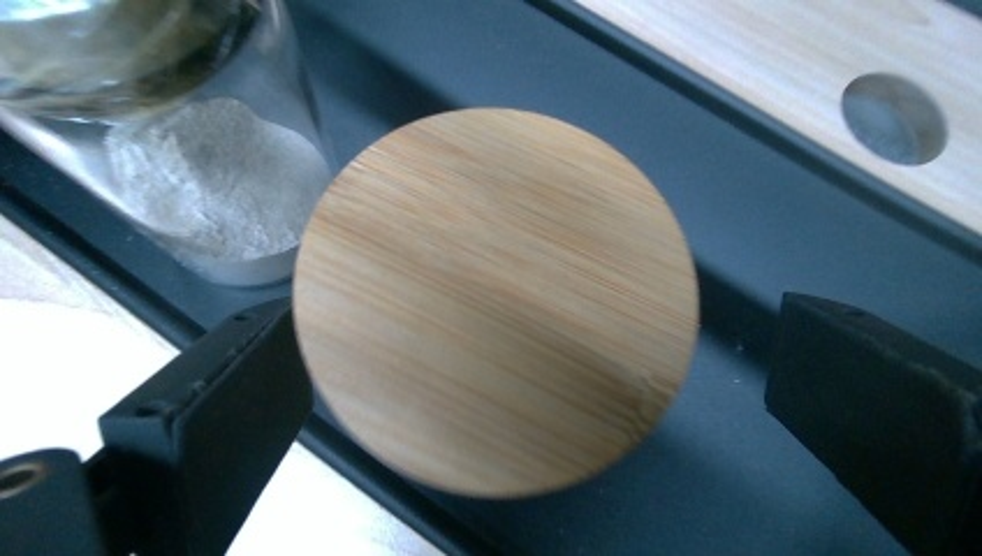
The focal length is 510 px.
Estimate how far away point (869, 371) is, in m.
0.07
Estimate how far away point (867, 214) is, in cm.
20.0
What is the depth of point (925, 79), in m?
0.24
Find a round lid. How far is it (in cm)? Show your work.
Pixel: (496, 302)
Edges: (292, 303), (698, 303)
Size in pixels = 698 − 292 = 406 px
Actual size ≈ 6.7 cm
Distance from the camera = focal length × actual size ÷ size in pixels = 510 × 6.7 ÷ 406 = 8.4 cm
